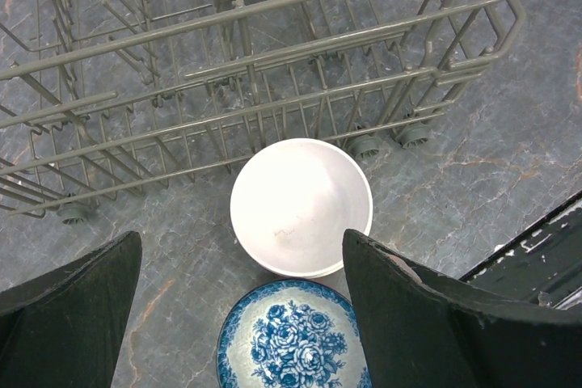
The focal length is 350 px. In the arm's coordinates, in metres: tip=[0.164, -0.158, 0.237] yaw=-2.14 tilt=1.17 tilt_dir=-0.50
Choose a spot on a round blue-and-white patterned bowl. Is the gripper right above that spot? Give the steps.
Round blue-and-white patterned bowl: at (293, 343)
Going straight down, the gripper lands at: (266, 265)
Offset right in the picture ≈ 0.017 m
Offset up in the picture ≈ -0.063 m
Picture right, in the arm's axes = (cos(yaw), sin(yaw)) = (cos(-2.14), sin(-2.14)) = (-0.539, -0.842)
Picture up, in the arm's axes = (-sin(yaw), cos(yaw)) = (0.842, -0.539)
Move = offset right × picture right + offset up × picture up = 0.017 × (-0.539, -0.842) + (-0.063) × (0.842, -0.539) = (-0.062, 0.020) m
Target = tip + move = (0.164, -0.158) + (-0.062, 0.020) = (0.102, -0.138) m
Length of the move = √((-0.062)² + 0.020²) = 0.065 m
Lined up (within 0.02 m)? 0.065 ≥ 0.02, so no
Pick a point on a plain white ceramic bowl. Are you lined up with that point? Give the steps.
Plain white ceramic bowl: at (301, 201)
Going straight down, the gripper lands at: (266, 265)
Offset right in the picture ≈ 0.030 m
Offset up in the picture ≈ 0.059 m
Picture right, in the arm's axes = (cos(yaw), sin(yaw)) = (cos(-2.14), sin(-2.14)) = (-0.539, -0.842)
Picture up, in the arm's axes = (-sin(yaw), cos(yaw)) = (0.842, -0.539)
Move = offset right × picture right + offset up × picture up = 0.030 × (-0.539, -0.842) + 0.059 × (0.842, -0.539) = (0.034, -0.057) m
Target = tip + move = (0.164, -0.158) + (0.034, -0.057) = (0.198, -0.215) m
Length of the move = √(0.034² + (-0.057)²) = 0.066 m
Lined up (within 0.02 m)? 0.066 ≥ 0.02, so no
